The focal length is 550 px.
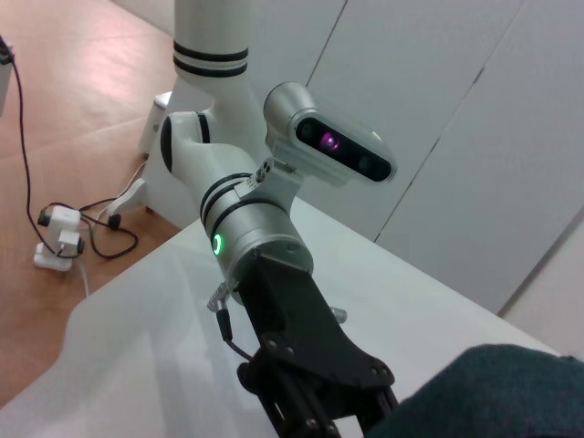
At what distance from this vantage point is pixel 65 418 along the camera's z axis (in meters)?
0.327

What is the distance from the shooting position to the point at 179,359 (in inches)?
15.96

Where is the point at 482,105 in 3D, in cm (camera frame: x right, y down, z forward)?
(40.5, -25.6, 122.3)

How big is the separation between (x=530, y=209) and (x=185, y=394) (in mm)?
1053

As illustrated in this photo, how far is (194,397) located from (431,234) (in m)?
1.048

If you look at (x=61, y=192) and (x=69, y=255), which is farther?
(x=61, y=192)

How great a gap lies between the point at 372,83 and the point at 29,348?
970mm

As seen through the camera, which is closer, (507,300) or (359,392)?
(359,392)

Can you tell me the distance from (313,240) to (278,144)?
0.294 m

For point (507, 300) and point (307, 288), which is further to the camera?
point (507, 300)

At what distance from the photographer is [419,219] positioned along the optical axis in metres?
1.352

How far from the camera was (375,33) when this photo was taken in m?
1.273

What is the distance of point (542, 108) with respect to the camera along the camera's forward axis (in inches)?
46.25

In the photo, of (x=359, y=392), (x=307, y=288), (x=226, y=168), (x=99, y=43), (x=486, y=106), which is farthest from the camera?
(x=99, y=43)

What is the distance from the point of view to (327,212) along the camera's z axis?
144.6 centimetres

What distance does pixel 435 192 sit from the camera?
1318mm

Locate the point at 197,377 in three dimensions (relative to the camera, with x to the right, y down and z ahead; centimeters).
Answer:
(-7.2, 11.2, 40.0)

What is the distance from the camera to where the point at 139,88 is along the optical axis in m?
2.511

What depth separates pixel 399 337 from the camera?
1.878 ft

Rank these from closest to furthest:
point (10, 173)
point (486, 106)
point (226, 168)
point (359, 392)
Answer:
1. point (359, 392)
2. point (226, 168)
3. point (486, 106)
4. point (10, 173)

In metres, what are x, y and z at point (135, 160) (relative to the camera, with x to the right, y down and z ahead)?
(-0.588, -0.223, 2.005)

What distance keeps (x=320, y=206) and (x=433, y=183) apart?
0.300 metres

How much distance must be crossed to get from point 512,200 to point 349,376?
1.082 meters
